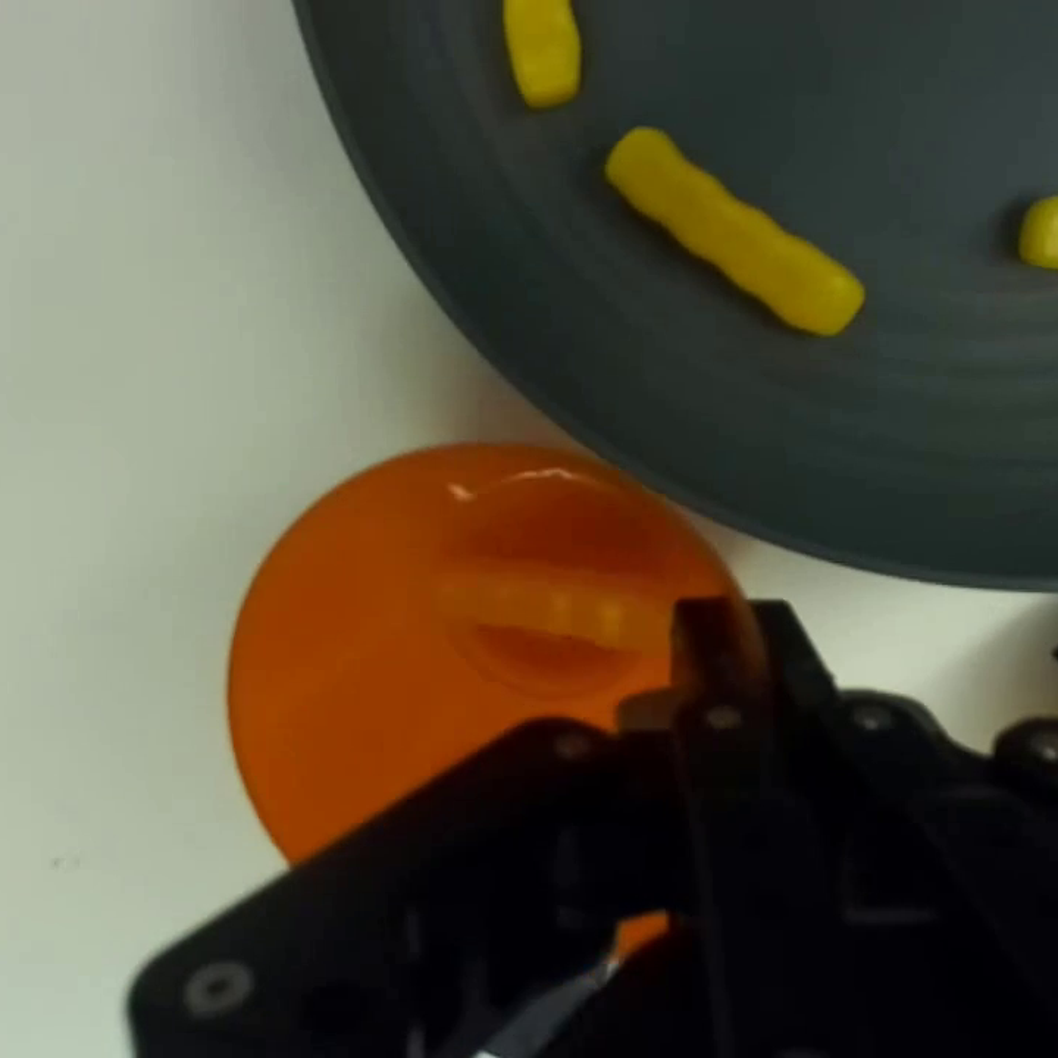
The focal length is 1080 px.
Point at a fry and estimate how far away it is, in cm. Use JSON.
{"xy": [544, 59], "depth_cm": 19.4}
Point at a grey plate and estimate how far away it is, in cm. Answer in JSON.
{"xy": [951, 132], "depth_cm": 19.3}
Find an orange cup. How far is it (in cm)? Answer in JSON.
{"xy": [394, 675], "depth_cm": 17.0}
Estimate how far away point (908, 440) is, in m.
0.201
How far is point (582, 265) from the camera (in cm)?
20.4
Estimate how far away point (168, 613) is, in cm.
24.9
